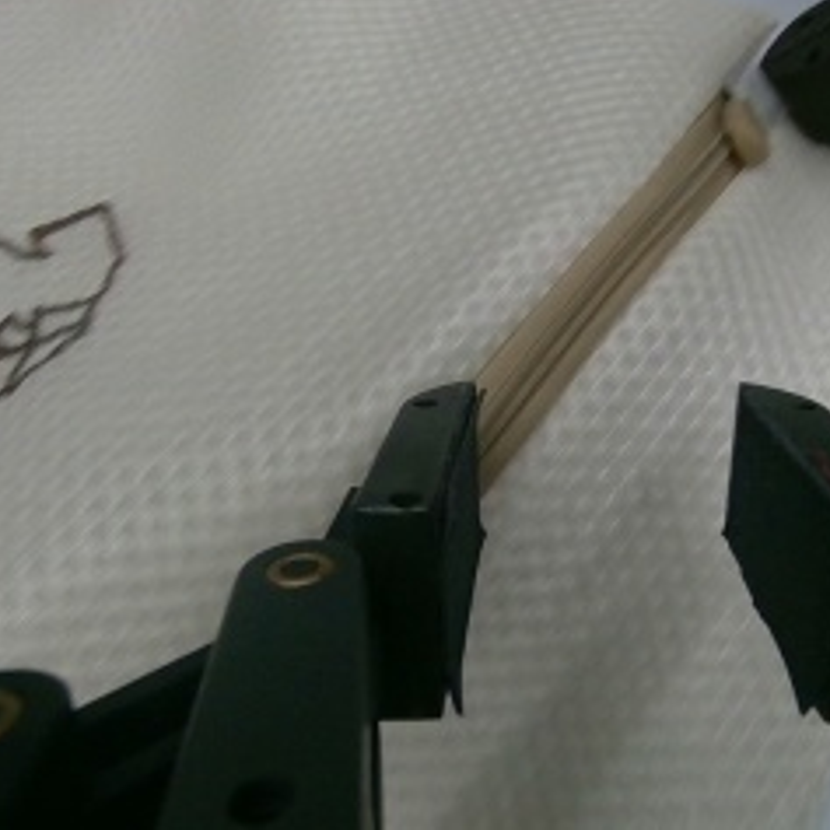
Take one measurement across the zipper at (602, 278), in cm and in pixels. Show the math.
True size ≈ 1.3 cm
Edges: (575, 256), (629, 301)
Apparent size = √((629 - 575)² + (301 - 256)²) = 70 px
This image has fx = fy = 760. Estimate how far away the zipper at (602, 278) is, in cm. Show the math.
Distance from the camera = focal length · true size / apparent size = 760 · 1.3 / 70 = 14.1 cm
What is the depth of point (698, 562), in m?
0.111
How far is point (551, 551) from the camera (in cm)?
10.6
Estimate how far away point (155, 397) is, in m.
0.133
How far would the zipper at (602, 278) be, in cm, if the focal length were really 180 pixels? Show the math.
Distance from the camera = focal length · true size / apparent size = 180 · 1.3 / 70 = 3.3 cm
